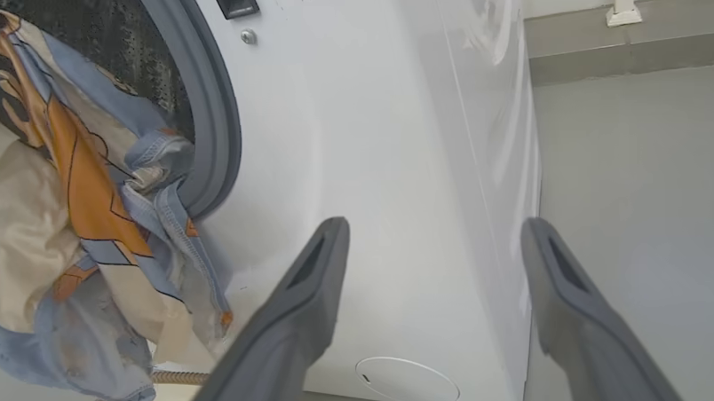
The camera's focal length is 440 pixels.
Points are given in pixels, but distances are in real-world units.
spatial distance pixel (421, 80) to pixel (237, 357): 165 millimetres
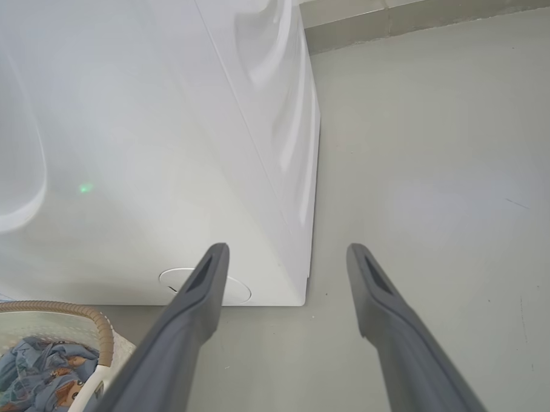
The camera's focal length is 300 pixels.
spatial distance pixel (88, 213) to the washing machine seen at (132, 138): 108 millimetres
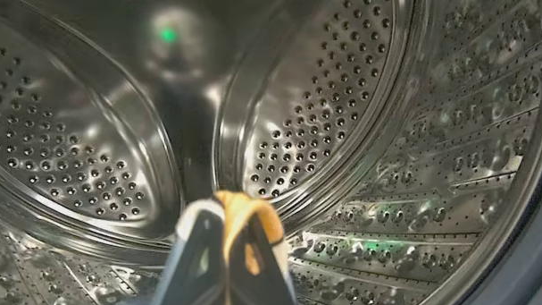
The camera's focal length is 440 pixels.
spatial distance pixel (444, 152) to pixel (534, 297): 202 millimetres
